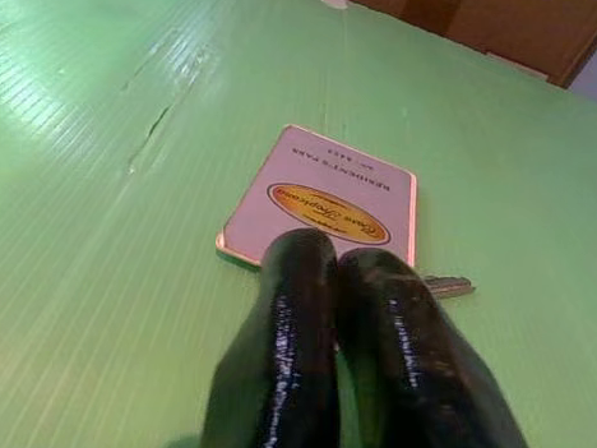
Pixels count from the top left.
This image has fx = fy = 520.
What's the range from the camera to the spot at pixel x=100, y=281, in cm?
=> 12.2 centimetres or so.
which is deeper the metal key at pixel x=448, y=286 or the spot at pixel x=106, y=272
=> The metal key at pixel x=448, y=286, I'd say.
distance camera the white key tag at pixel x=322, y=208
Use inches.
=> That's 6.7 inches.
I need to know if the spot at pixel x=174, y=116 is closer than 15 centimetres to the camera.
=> No
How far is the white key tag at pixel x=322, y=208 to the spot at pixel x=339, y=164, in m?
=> Straight line: 0.034 metres.
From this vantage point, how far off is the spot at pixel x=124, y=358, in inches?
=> That's 4.3 inches.
